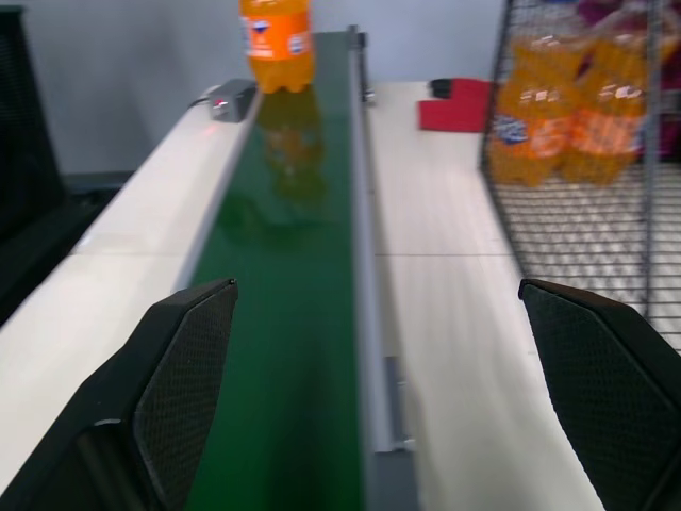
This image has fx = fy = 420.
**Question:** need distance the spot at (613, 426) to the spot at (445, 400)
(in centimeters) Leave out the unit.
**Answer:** 16.0

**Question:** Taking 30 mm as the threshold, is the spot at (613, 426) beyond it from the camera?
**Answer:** yes

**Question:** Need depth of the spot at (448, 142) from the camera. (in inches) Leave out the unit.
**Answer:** 17.9

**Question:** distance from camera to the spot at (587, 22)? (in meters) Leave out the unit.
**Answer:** 0.321

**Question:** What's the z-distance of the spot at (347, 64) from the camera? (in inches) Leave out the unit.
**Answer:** 18.8

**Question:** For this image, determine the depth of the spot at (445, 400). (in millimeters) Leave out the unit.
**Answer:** 221

